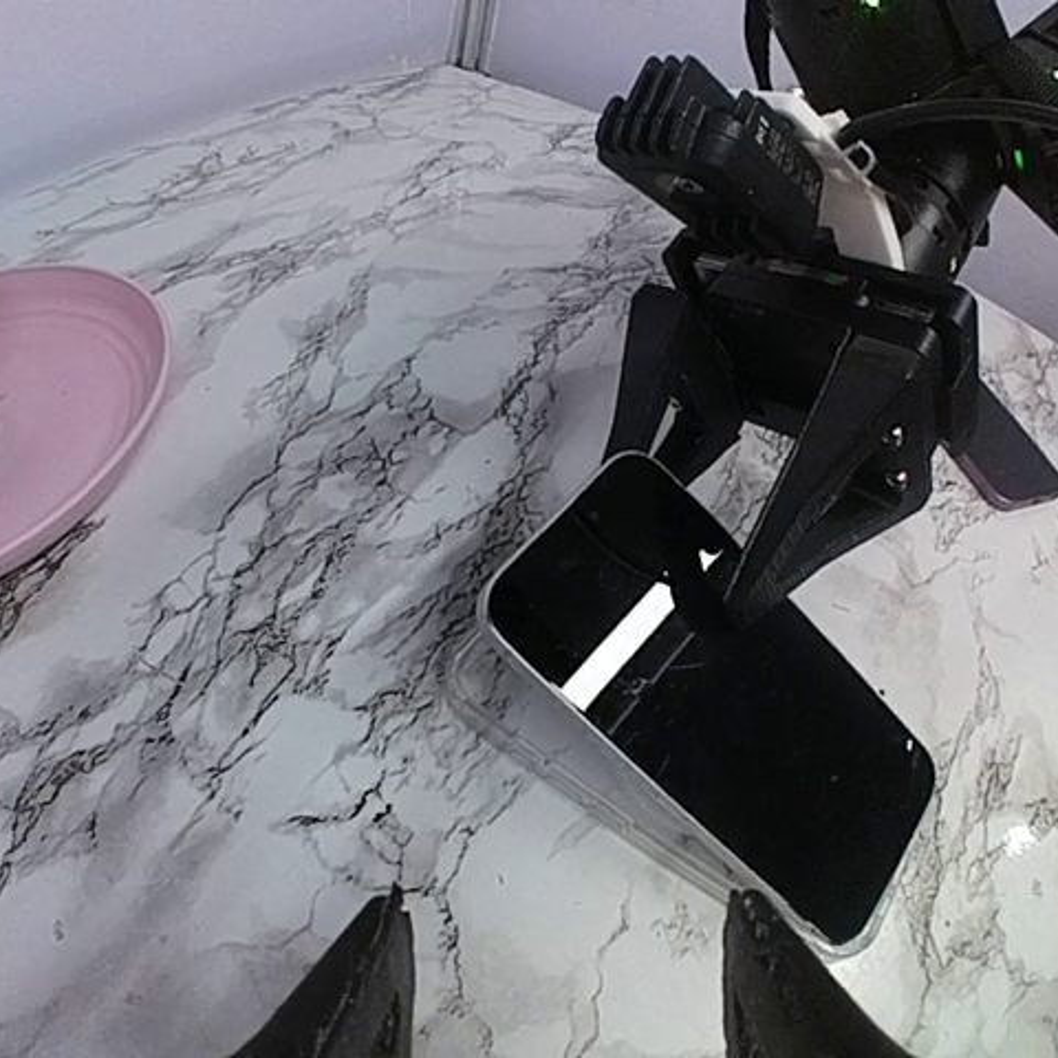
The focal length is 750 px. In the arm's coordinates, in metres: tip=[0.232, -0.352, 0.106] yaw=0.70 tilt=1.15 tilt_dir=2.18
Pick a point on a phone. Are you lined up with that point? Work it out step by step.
Phone: pixel (754, 726)
Where the gripper would land if lowered straight down: (492, 997)
Offset right in the picture ≈ 0.063 m
Offset up in the picture ≈ 0.067 m
Picture right, in the arm's axes = (cos(yaw), sin(yaw)) = (cos(0.70), sin(0.70)) = (0.765, 0.644)
Picture up, in the arm's axes = (-sin(yaw), cos(yaw)) = (-0.644, 0.765)
Move = offset right × picture right + offset up × picture up = 0.063 × (0.765, 0.644) + 0.067 × (-0.644, 0.765) = (0.005, 0.092) m
Goal = tip + move = (0.232, -0.352) + (0.005, 0.092) = (0.237, -0.260) m
Distance to move = √(0.005² + 0.092²) = 0.092 m
Lined up (within 0.02 m)? 0.092 ≥ 0.02, so no
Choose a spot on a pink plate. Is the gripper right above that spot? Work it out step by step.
Pink plate: pixel (54, 413)
Where the gripper would land if lowered straight down: (492, 997)
Offset right in the picture ≈ -0.196 m
Offset up in the picture ≈ 0.188 m
Picture right, in the arm's axes = (cos(yaw), sin(yaw)) = (cos(0.70), sin(0.70)) = (0.765, 0.644)
Picture up, in the arm's axes = (-sin(yaw), cos(yaw)) = (-0.644, 0.765)
Move = offset right × picture right + offset up × picture up = -0.196 × (0.765, 0.644) + 0.188 × (-0.644, 0.765) = (-0.271, 0.018) m
Goal = tip + move = (0.232, -0.352) + (-0.271, 0.018) = (-0.039, -0.334) m
Distance to move = √((-0.271)² + 0.018²) = 0.272 m
Lined up (within 0.02 m)? 0.272 ≥ 0.02, so no
